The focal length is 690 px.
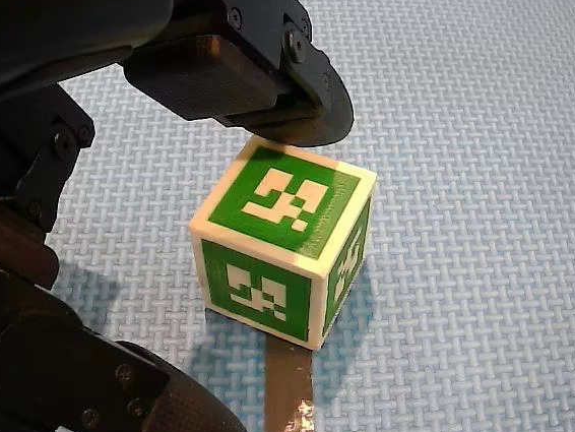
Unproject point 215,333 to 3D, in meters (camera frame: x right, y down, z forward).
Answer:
(-0.017, 0.029, 0.166)

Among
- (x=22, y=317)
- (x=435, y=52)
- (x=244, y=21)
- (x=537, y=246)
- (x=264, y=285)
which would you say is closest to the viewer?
(x=22, y=317)

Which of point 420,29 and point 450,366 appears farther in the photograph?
point 420,29

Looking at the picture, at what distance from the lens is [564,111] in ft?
0.72

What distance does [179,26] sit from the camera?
11.2 centimetres

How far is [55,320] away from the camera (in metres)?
0.09

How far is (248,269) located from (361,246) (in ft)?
0.11

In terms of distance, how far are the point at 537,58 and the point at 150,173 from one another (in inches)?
5.96

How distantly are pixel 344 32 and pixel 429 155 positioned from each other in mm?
69

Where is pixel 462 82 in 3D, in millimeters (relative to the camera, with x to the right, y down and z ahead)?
(62, -47, 228)

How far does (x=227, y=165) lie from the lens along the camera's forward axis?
7.98 inches

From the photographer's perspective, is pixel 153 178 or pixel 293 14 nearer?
pixel 293 14

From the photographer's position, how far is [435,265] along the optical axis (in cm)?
17.8

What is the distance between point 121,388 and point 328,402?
2.86 inches

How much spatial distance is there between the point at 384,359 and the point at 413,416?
0.66 inches

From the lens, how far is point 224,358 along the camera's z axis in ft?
0.53

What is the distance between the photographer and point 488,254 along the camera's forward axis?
0.592 feet

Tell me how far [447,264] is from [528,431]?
0.05 meters

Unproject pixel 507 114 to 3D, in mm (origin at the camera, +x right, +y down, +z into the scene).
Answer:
(75, -35, 218)

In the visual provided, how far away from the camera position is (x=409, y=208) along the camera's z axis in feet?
0.63

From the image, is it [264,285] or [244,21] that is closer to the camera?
[244,21]

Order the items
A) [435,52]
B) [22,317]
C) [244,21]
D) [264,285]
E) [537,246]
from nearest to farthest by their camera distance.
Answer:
1. [22,317]
2. [244,21]
3. [264,285]
4. [537,246]
5. [435,52]

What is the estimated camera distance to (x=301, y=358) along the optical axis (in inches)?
6.36
